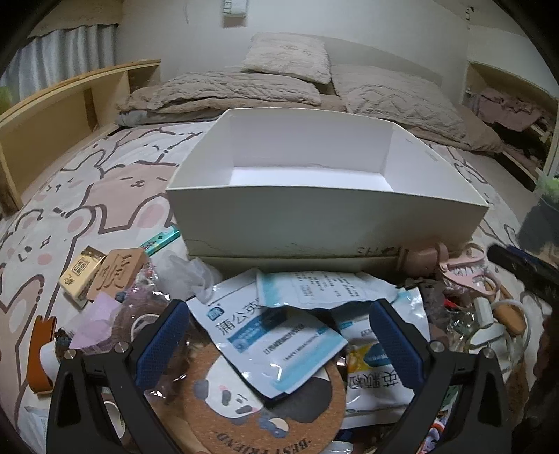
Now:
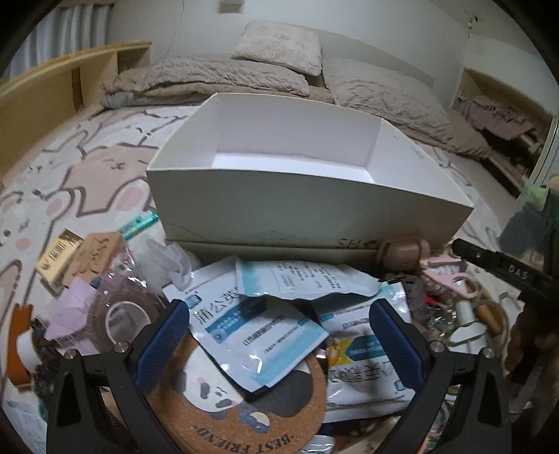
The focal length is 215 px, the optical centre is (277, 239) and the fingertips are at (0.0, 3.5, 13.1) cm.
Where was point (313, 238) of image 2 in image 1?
[331, 248]
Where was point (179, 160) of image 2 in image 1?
[197, 179]
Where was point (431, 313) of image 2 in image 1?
[450, 316]
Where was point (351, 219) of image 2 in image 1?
[367, 227]
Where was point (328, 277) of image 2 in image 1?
[347, 286]
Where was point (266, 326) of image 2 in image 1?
[286, 335]
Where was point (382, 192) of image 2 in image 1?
[396, 199]
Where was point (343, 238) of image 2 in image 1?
[360, 247]
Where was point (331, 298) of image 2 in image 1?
[349, 307]
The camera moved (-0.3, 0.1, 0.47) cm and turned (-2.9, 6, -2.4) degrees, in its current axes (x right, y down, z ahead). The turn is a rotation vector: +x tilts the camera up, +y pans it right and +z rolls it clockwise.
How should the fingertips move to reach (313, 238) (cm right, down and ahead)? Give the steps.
Match in image 1: (331, 248)
Lens distortion: small
Without the rotation = (331, 248) rotated by (2.9, -6, 2.4) degrees = (307, 239)
Shift in x = 307 - 313 = -6 px, too small to triangulate
Depth by eye ≈ 17.2 cm
Right of the camera = (x - centre x) · depth / focal length = (313 - 277) · 17.2 / 215 = 2.9 cm
Down from the camera = (y - centre y) · depth / focal length = (238 - 239) · 17.2 / 215 = -0.1 cm
Offset = (right, down, depth) - fingertips = (2.9, -0.1, 17.2) - (0.0, 3.5, 13.1) = (2.9, -3.6, 4.1) cm
Would the fingertips close on that exact spot? no
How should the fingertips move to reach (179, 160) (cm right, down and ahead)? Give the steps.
Match in image 1: (197, 179)
Lens distortion: too large to triangulate
Depth by eye ≈ 18.0 cm
Right of the camera ≈ -9.3 cm
Down from the camera ≈ -7.5 cm
Offset = (right, down, depth) - fingertips = (-9.3, -7.5, 18.0) - (0.0, 3.5, 13.1) = (-9.3, -11.0, 4.9) cm
Would the fingertips close on that exact spot? no
